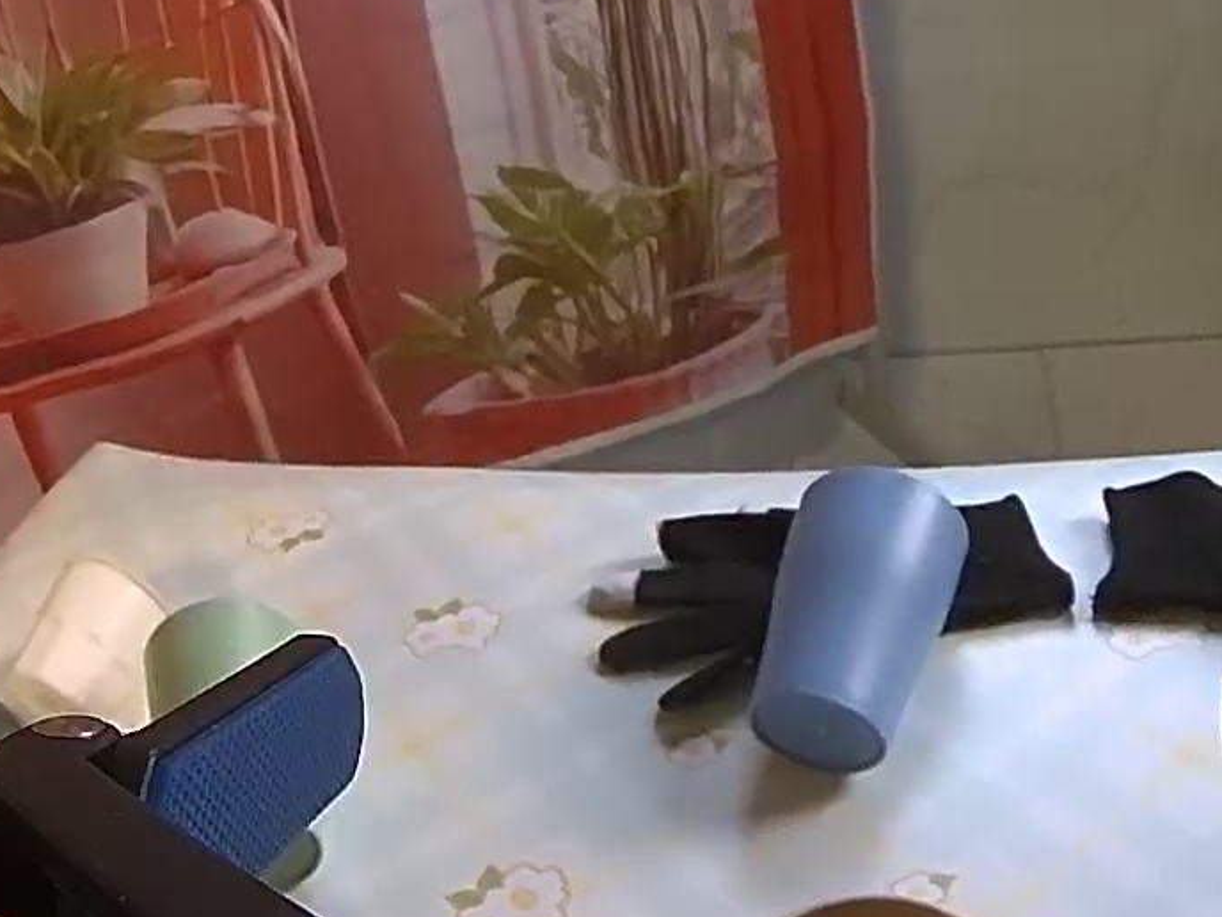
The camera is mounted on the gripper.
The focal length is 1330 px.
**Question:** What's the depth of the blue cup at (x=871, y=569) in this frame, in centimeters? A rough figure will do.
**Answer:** Looks like 48 cm.

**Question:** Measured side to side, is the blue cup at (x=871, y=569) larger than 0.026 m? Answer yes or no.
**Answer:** yes

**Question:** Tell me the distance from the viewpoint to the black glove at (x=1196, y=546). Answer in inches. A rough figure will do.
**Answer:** Its depth is about 21 in.

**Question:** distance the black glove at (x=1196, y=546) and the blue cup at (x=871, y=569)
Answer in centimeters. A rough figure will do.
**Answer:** Estimated: 15 cm.

